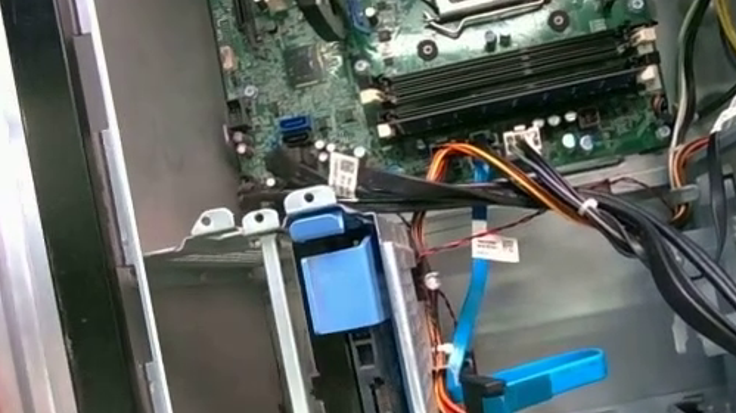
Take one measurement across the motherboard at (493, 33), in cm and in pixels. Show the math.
True span ≈ 24.2 cm
Opposite edges: (218, 46), (651, 27)
Apparent span = √((651 - 218)² + (46 - 27)²) = 433 px
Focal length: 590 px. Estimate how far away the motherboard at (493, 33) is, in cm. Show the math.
Distance = focal length × true span / apparent span = 590 × 24.2 / 433 = 33.0 cm
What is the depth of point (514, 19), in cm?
32.5
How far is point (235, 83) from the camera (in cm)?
33.8
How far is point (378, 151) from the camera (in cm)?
33.2
